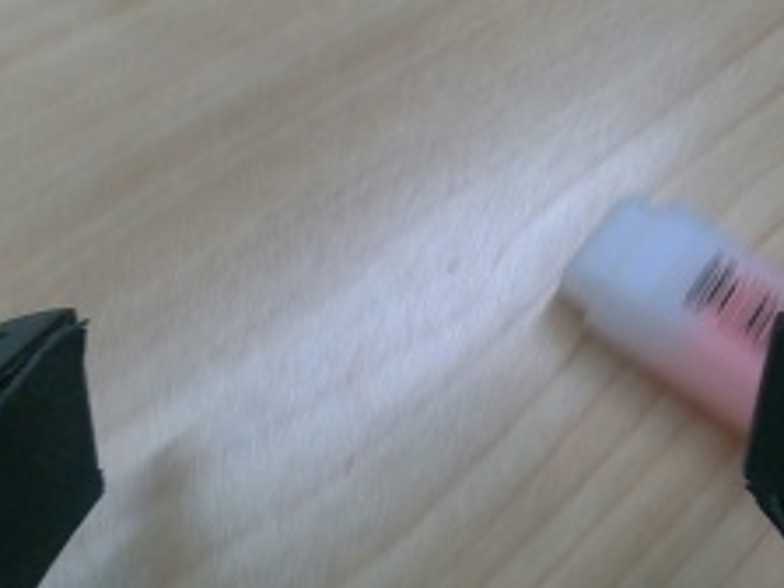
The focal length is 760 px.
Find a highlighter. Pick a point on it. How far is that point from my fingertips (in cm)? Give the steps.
Where the fingertips would meet: at (442, 370), depth ≈ 11.2 cm
Highlighter: at (684, 295), depth ≈ 11.8 cm
Forward = object depth - fingertip depth = 11.8 - 11.2 = 0.6 cm
Right of the fingertips ≈ 3.8 cm
Down from the fingertips ≈ -1.2 cm
Distance = √(forward² + right² + down²) = √(0.6² + 3.8² + (-1.2)²) = 4.0 cm
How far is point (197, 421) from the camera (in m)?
0.123
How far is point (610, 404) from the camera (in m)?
0.127
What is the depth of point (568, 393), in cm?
12.7
